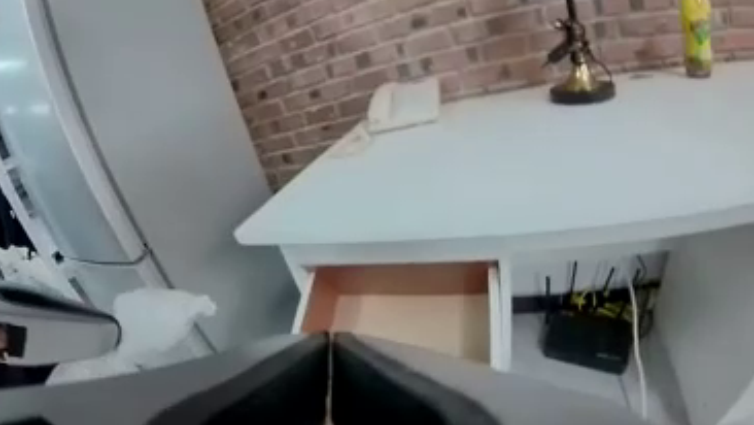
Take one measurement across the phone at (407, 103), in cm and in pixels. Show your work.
Real span: about 17.4 cm
Edges: (366, 110), (439, 98)
Span in pixels = sqrt((439 - 366)^2 + (110 - 98)^2) = 74 px
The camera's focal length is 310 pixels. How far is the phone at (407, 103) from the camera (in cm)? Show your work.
Distance = focal length * real span / span in pixels = 310 * 17.4 / 74 = 72.9 cm
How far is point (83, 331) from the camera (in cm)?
15.8
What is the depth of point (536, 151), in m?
0.384
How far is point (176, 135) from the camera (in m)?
0.752
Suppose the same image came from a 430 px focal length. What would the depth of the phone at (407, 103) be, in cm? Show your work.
Distance = focal length * real span / span in pixels = 430 * 17.4 / 74 = 101.1 cm
